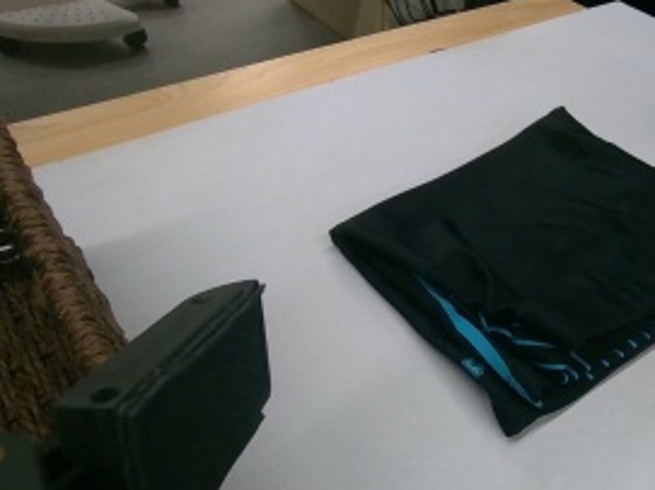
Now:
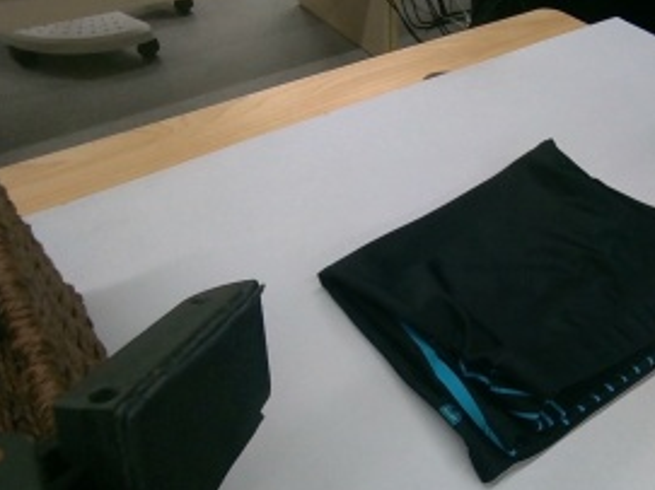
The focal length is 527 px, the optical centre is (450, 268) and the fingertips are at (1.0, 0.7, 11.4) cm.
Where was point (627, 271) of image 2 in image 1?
[646, 231]
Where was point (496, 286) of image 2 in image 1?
[514, 243]
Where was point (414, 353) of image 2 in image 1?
[433, 308]
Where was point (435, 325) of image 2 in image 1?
[455, 280]
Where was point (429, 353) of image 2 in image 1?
[448, 308]
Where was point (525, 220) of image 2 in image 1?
[541, 182]
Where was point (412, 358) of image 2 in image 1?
[430, 313]
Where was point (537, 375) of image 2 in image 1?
[562, 326]
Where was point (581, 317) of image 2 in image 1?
[602, 274]
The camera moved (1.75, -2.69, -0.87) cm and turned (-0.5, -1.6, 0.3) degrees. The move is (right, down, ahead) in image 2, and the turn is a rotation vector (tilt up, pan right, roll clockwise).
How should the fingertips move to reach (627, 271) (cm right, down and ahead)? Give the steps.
Same point in image 1: (646, 231)
Lens distortion: small
Without the rotation = (646, 231) rotated by (0.5, 1.6, -0.3) degrees = (663, 225)
Disparity in y = 225 - 271 = -46 px
Pixels from centre = 225 - 268 = -43 px
Depth = (focal length · move down - pixels from centre · move ahead) / disparity = (527 · (-2.69) - (-43) · (-0.87)) / (-46) = (-1417.63 - 37.41) / (-46) = -1455.04 / (-46) = 31.6 cm
Right of the camera = (x - centre x) · depth / focal length = (627 - 450) · 31.6 / 527 = 10.6 cm
Down from the camera = (y - centre y) · depth / focal length = (271 - 268) · 31.6 / 527 = 0.2 cm
Offset = (right, down, depth) - fingertips = (10.6, 0.2, 31.6) - (1.0, 0.7, 11.4) = (9.6, -0.5, 20.2) cm
Between the fingers? no
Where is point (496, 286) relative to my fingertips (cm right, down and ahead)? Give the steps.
Same point in image 1: (514, 243)
Lens distortion: small
Without the rotation = (514, 243) rotated by (0.5, 1.6, -0.3) degrees = (529, 238)
Disparity in y = 238 - 286 = -48 px
Pixels from centre = 238 - 268 = -30 px
Depth = (focal length · move down - pixels from centre · move ahead) / disparity = (527 · (-2.69) - (-30) · (-0.87)) / (-48) = (-1417.63 - 26.1) / (-48) = -1443.73 / (-48) = 30.1 cm
Right of the camera = (x - centre x) · depth / focal length = (496 - 450) · 30.1 / 527 = 2.6 cm
Down from the camera = (y - centre y) · depth / focal length = (286 - 268) · 30.1 / 527 = 1.0 cm
Offset = (right, down, depth) - fingertips = (2.6, 1.0, 30.1) - (1.0, 0.7, 11.4) = (1.6, 0.3, 18.7) cm
Between the fingers? no
